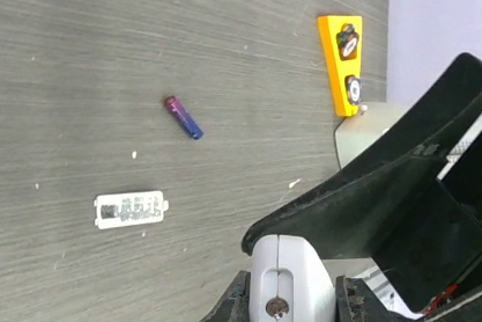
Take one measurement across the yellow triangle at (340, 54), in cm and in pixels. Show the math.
Physical size ≈ 12.3 cm
Endpoints: (340, 15), (340, 115)
Apparent size = 115 - 15 = 100 px
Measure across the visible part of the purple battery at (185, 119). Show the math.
Physical size ≈ 4.5 cm
Endpoints: (166, 97), (201, 137)
Apparent size = √((201 - 166)² + (137 - 97)²) = 53 px
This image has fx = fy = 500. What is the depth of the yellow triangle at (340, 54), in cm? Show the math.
Depth = focal length · physical size / apparent size = 500 · 12.3 / 100 = 61.5 cm
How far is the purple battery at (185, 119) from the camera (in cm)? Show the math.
Depth = focal length · physical size / apparent size = 500 · 4.5 / 53 = 42.5 cm
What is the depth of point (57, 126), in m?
0.325
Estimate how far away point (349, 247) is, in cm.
22.1
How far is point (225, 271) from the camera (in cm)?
48.9
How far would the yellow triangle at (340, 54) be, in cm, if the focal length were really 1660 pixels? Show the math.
Depth = focal length · physical size / apparent size = 1660 · 12.3 / 100 = 204.2 cm
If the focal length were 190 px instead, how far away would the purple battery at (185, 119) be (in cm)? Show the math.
Depth = focal length · physical size / apparent size = 190 · 4.5 / 53 = 16.1 cm
